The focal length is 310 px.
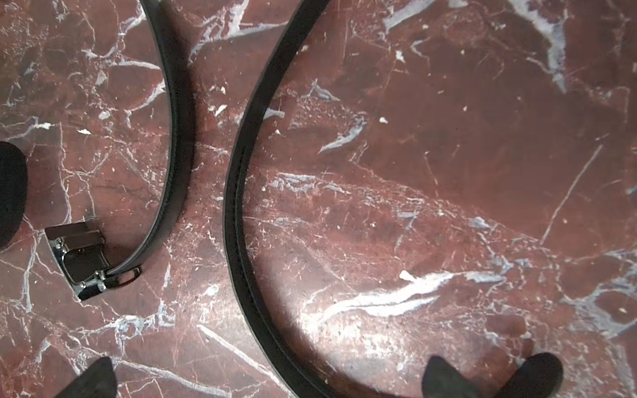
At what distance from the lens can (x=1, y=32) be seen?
0.882ft

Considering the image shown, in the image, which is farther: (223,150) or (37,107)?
(37,107)

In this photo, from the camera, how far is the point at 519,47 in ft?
0.69

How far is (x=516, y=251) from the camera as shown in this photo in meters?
0.22

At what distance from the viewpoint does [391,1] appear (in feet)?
0.71

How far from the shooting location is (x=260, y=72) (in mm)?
233

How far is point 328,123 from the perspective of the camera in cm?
22.8

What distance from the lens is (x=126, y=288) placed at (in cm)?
26.0

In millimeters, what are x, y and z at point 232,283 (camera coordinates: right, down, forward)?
(-61, 55, 209)

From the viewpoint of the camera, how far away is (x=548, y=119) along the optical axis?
0.21 meters

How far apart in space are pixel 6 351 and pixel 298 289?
1.121ft

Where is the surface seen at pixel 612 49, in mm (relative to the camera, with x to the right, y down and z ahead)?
(162, -79, 205)

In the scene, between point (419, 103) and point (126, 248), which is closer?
point (419, 103)

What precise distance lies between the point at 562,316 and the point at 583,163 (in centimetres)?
8.6

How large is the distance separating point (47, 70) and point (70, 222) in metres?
0.14

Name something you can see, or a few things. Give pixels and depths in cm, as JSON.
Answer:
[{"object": "rectangular metal buckle", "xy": [82, 255], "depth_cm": 24.2}]

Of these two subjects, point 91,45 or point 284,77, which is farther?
point 91,45

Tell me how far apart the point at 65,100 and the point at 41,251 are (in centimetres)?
14.5
